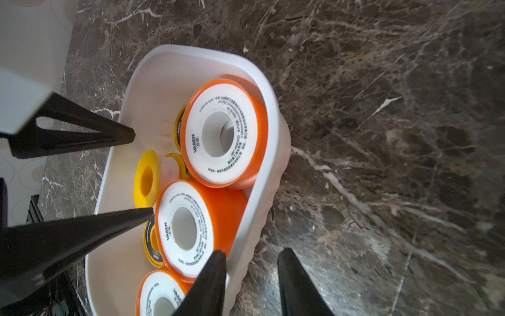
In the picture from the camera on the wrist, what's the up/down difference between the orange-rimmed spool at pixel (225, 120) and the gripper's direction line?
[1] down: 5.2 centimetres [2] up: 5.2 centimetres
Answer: [2] up: 5.2 centimetres
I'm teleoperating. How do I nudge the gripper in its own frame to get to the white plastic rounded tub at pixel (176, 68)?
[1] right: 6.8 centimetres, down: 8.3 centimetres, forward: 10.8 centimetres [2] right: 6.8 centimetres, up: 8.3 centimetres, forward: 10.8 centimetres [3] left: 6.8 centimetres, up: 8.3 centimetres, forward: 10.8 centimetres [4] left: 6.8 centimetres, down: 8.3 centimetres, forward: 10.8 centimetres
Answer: [3] left: 6.8 centimetres, up: 8.3 centimetres, forward: 10.8 centimetres
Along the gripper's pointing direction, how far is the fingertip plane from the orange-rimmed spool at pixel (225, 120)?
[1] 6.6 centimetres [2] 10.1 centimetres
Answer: [1] 6.6 centimetres
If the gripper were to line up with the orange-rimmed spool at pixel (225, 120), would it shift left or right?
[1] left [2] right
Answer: [1] left
